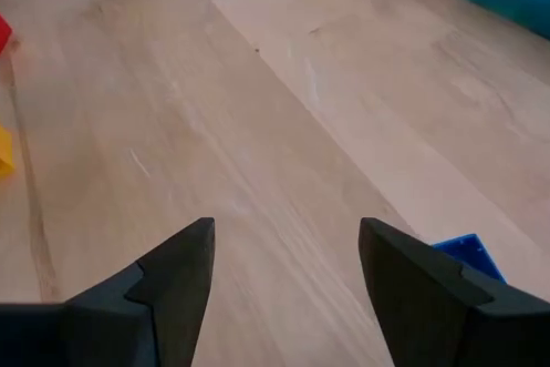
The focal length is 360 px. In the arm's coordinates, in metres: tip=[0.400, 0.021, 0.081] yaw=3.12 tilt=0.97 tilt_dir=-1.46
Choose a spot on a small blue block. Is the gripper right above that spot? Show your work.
Small blue block: pixel (464, 246)
Where the gripper would land: (309, 301)
Error right in the picture ≈ 0.075 m
Error up in the picture ≈ 0.017 m
Picture right, in the arm's axes = (cos(yaw), sin(yaw)) = (cos(3.12), sin(3.12)) = (-1.000, 0.022)
Picture up, in the arm's axes = (-sin(yaw), cos(yaw)) = (-0.022, -1.000)
Move = error right × picture right + error up × picture up = 0.075 × (-1.000, 0.022) + 0.017 × (-0.022, -1.000) = (-0.075, -0.015) m
Target = tip + move = (0.400, 0.021) + (-0.075, -0.015) = (0.325, 0.006) m
Distance to move = √((-0.075)² + (-0.015)²) = 0.076 m
Lined up (within 0.02 m)? 0.076 ≥ 0.02, so no
